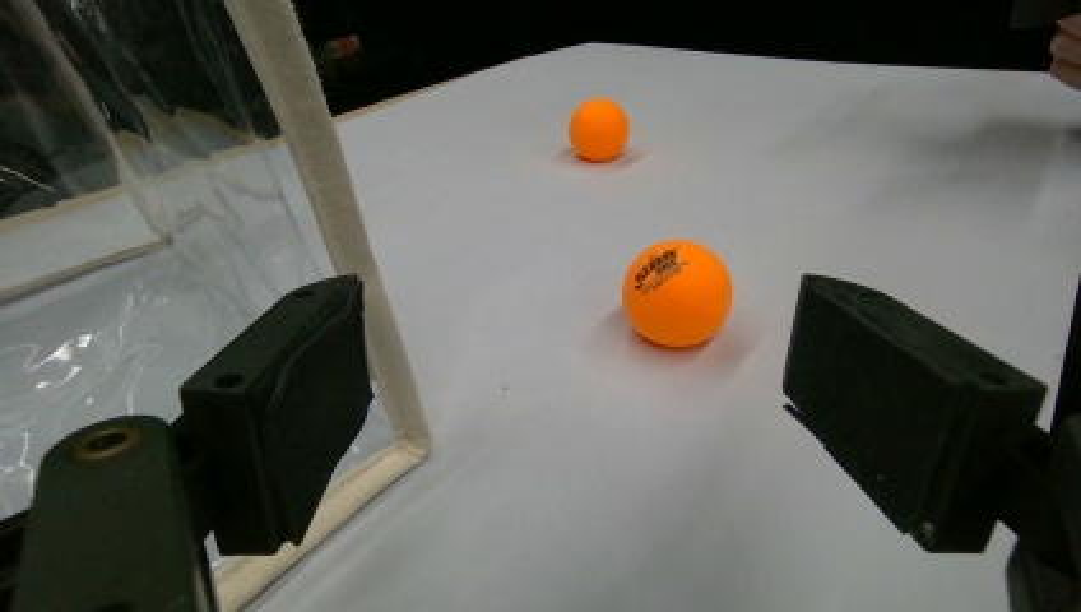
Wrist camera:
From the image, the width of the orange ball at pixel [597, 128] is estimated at 3.8 cm.
